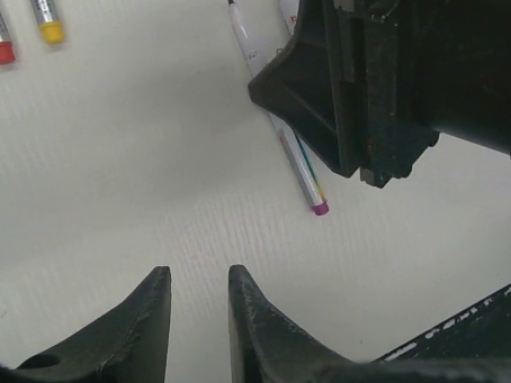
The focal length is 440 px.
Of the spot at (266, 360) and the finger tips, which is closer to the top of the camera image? The finger tips.
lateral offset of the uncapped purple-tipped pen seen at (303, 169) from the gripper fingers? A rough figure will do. 0.05 meters right.
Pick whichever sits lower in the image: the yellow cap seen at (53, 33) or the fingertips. The fingertips.
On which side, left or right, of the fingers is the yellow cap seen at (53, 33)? Left.
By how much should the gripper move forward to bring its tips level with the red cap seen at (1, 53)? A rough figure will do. 0.09 meters.
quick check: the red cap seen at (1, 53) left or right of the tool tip Left.
